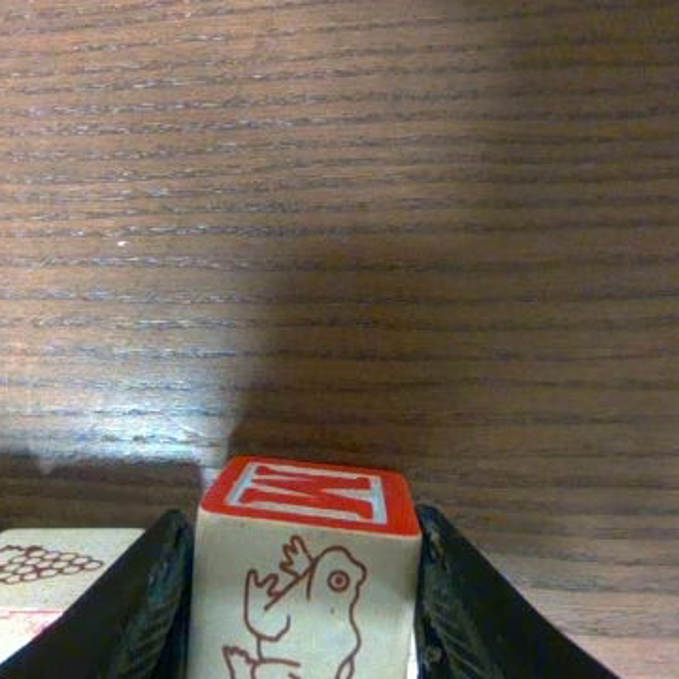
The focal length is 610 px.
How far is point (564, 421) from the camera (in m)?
0.104
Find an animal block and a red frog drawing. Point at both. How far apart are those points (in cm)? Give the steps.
Animal block: pixel (306, 527), depth: about 8.1 cm
Red frog drawing: pixel (298, 604), depth: about 8.0 cm
Gap across the image: about 1.0 cm
Depth gap = 8.1 - 8.0 = 0.1 cm
Straight-line distance = sqrt(gap across the image^2 + depth gap^2) = sqrt(1.0^2 + 0.1^2) = 1.0 cm
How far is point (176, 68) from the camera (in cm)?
10.7
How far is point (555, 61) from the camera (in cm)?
10.1
